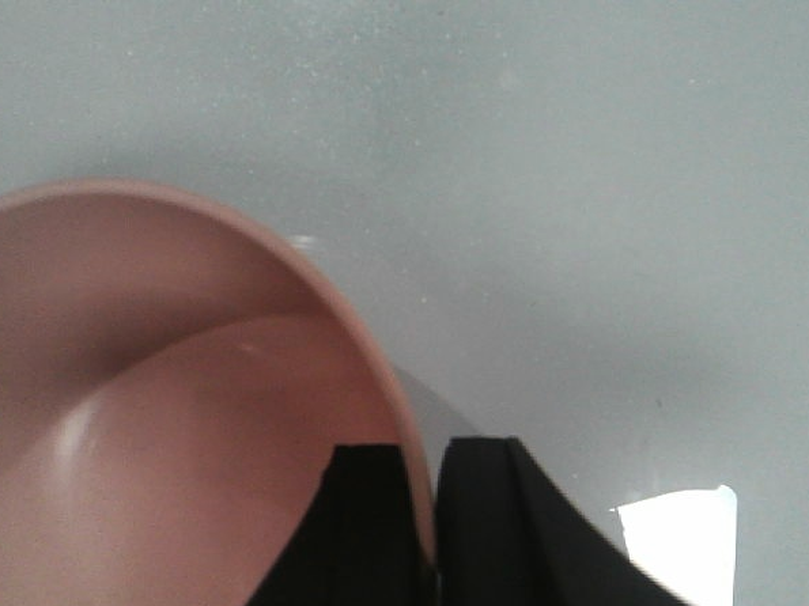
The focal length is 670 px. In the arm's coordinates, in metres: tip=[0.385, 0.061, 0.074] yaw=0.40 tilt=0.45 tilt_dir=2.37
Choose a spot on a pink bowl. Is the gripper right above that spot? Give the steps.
Pink bowl: at (178, 372)
Where the gripper would land: (429, 494)
Gap right in the picture ≈ -0.065 m
Gap up in the picture ≈ 0.021 m
Picture right, in the arm's axes = (cos(yaw), sin(yaw)) = (cos(0.40), sin(0.40)) = (0.921, 0.389)
Picture up, in the arm's axes = (-sin(yaw), cos(yaw)) = (-0.389, 0.921)
Move = gap right * picture right + gap up * picture up = -0.065 * (0.921, 0.389) + 0.021 * (-0.389, 0.921) = (-0.068, -0.006) m
Goal = tip + move = (0.385, 0.061) + (-0.068, -0.006) = (0.317, 0.055) m
Length of the move = sqrt((-0.068)^2 + (-0.006)^2) = 0.068 m
Lined up (within 0.02 m)? 0.068 >= 0.02, so no
